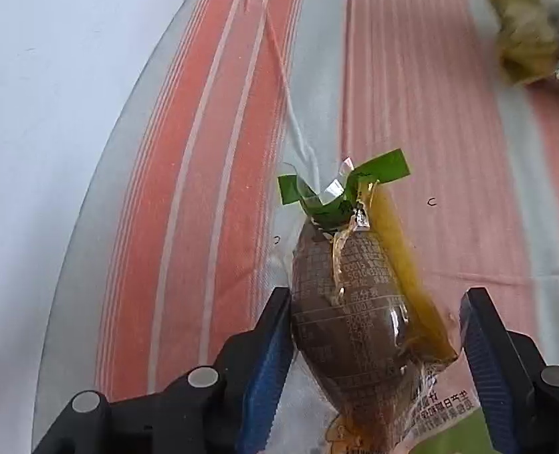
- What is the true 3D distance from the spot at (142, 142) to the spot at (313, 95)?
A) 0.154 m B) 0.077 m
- B
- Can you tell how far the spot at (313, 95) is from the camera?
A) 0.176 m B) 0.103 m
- A
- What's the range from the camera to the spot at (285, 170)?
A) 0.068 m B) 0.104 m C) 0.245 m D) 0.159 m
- D
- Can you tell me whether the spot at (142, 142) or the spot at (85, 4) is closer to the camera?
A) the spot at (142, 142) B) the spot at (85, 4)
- B
